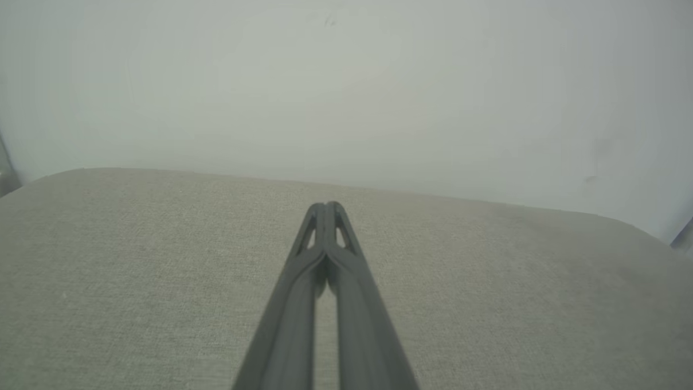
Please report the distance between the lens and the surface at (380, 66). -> 55.4cm
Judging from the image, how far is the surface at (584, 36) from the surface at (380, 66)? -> 43.4cm
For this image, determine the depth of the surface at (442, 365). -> 22.1cm
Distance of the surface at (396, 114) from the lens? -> 60.6cm
